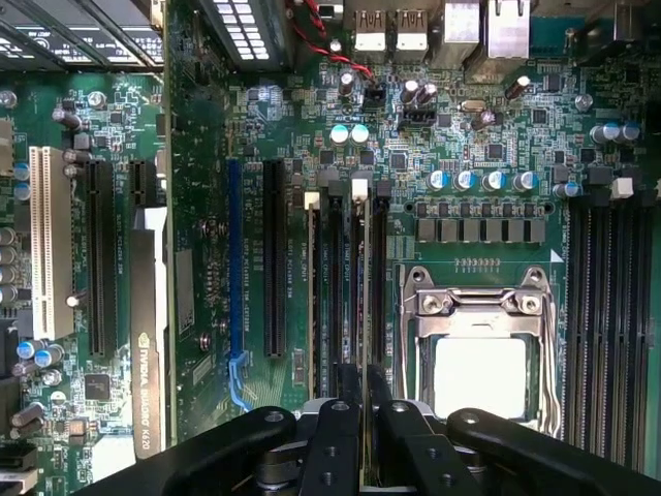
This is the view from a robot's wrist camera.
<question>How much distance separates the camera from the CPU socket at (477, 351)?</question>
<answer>about 18.8 cm</answer>
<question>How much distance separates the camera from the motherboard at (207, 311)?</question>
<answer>about 15.2 cm</answer>
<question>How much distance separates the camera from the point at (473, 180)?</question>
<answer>about 18.4 cm</answer>
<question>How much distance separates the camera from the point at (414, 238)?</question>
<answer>about 19.2 cm</answer>
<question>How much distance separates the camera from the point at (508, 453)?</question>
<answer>about 8.9 cm</answer>
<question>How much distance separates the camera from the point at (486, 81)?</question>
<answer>about 18.6 cm</answer>
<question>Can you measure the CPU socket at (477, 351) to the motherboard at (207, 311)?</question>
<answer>about 12.3 cm</answer>
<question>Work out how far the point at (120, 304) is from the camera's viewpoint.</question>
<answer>about 19.3 cm</answer>
